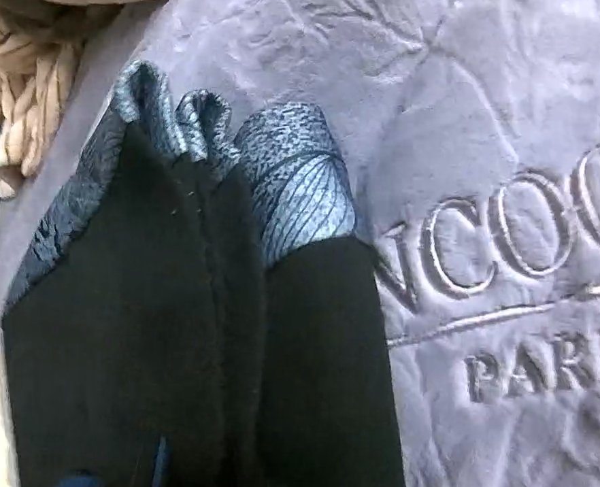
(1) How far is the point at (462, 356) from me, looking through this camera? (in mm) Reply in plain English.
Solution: Measured from the camera, the point at (462, 356) is 111 mm away.
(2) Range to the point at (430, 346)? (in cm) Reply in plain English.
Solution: The point at (430, 346) lies at roughly 11.8 cm from the camera.
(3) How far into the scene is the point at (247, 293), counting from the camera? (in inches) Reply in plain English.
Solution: In camera coordinates, the point at (247, 293) has a depth of 4.5 in.
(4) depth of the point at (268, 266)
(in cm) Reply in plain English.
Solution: Relative to the camera, the point at (268, 266) sits at a depth of 11.8 cm.
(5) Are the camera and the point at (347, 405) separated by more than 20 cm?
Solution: No.
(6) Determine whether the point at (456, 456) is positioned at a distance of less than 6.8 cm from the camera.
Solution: No.
